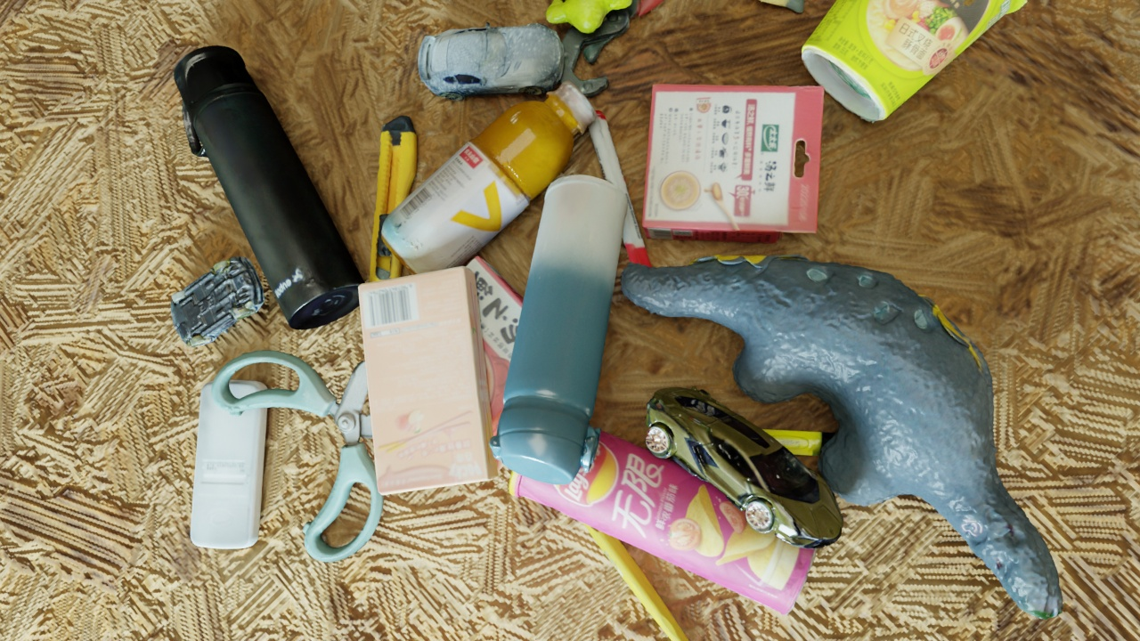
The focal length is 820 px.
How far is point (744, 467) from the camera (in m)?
0.540
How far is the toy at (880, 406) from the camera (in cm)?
56.0
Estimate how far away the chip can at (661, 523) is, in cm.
58.4
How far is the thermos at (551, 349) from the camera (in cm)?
57.4
